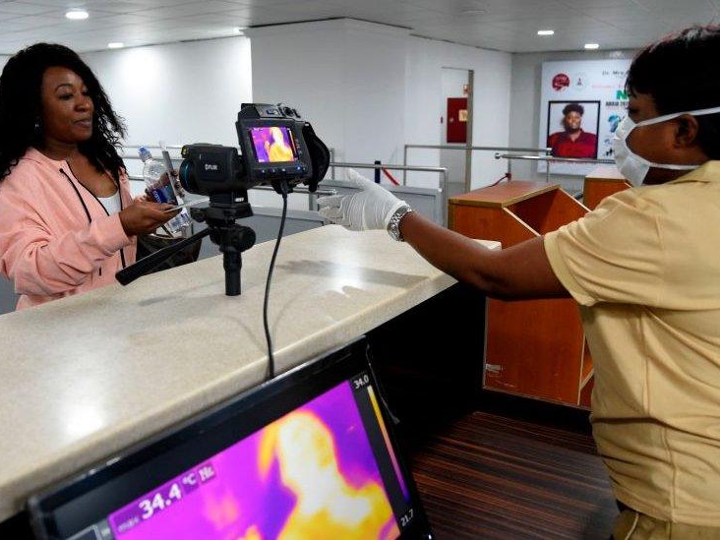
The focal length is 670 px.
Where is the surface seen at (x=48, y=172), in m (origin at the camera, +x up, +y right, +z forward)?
(0.21, -0.66, 1.38)

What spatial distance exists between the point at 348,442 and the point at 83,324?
0.42 metres

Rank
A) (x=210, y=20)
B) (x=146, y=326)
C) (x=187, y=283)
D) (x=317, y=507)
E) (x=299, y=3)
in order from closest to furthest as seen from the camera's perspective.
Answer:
(x=317, y=507), (x=146, y=326), (x=187, y=283), (x=299, y=3), (x=210, y=20)

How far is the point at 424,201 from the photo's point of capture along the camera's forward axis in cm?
441

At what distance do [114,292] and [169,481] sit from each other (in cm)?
56

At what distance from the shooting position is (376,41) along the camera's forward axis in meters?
7.26

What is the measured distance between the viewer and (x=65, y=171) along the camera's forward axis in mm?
1413

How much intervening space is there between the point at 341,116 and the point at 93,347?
6.38 meters

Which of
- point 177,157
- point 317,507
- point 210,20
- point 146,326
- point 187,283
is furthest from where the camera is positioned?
point 177,157

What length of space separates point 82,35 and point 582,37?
6.36 metres

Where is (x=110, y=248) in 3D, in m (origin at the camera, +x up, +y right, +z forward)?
(0.04, -0.44, 1.16)

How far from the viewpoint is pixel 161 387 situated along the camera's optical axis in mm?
722

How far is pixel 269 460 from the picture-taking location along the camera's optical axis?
74cm

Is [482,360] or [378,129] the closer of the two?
[482,360]

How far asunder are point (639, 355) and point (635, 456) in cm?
14

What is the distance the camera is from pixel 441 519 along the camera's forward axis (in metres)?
1.16

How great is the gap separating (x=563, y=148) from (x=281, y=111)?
11.0 meters

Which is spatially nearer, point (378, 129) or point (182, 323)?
point (182, 323)

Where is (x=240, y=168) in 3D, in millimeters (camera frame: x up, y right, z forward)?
(153, -181, 1001)

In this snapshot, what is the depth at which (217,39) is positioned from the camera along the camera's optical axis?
28.2 ft

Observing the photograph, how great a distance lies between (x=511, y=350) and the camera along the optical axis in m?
2.00

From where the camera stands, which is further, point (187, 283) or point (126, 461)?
point (187, 283)

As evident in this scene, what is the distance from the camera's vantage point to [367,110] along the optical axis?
7.32m
